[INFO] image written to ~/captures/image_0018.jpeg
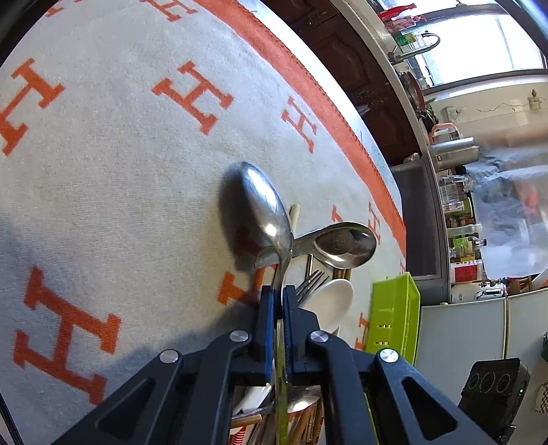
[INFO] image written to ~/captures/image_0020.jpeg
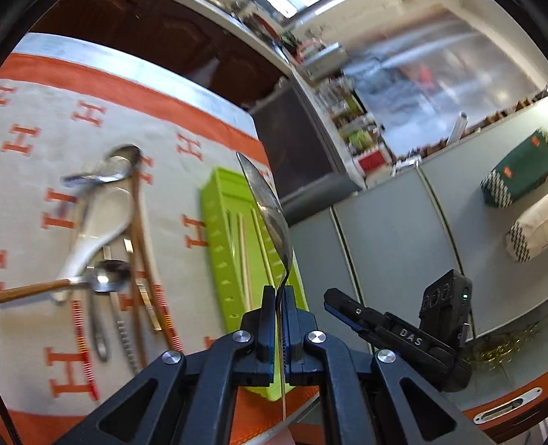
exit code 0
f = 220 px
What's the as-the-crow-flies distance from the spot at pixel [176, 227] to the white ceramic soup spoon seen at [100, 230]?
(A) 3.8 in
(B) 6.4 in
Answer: (A) 3.8 in
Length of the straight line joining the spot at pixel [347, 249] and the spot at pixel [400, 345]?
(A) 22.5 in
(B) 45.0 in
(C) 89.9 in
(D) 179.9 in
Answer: (A) 22.5 in
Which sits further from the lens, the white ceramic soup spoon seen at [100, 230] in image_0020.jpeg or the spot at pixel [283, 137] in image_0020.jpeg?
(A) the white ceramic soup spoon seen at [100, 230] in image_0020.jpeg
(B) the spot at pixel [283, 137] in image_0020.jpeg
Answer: (B) the spot at pixel [283, 137] in image_0020.jpeg
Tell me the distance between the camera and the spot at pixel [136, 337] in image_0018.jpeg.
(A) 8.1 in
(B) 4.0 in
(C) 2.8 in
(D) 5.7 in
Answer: (C) 2.8 in
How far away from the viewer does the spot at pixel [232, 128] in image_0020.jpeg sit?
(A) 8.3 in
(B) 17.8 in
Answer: (B) 17.8 in
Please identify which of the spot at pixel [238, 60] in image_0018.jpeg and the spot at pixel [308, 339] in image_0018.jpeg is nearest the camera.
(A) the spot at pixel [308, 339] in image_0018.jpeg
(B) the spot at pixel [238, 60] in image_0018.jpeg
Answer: (A) the spot at pixel [308, 339] in image_0018.jpeg
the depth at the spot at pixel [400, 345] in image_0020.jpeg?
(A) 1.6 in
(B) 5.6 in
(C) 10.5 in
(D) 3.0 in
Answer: (B) 5.6 in
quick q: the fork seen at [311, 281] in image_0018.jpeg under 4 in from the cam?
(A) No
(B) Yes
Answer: (A) No
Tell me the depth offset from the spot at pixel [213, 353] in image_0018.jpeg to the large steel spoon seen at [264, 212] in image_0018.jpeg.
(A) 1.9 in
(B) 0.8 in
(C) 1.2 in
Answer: (A) 1.9 in
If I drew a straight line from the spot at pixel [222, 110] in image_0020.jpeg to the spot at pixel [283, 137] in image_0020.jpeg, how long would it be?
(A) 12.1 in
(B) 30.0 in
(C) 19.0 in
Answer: (C) 19.0 in
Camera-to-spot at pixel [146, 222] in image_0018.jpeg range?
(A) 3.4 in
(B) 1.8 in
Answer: (A) 3.4 in
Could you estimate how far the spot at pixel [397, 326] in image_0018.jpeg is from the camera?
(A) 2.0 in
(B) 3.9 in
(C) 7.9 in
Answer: (C) 7.9 in
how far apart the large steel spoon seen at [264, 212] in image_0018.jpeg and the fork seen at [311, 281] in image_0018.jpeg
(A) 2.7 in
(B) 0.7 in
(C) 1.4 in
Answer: (A) 2.7 in
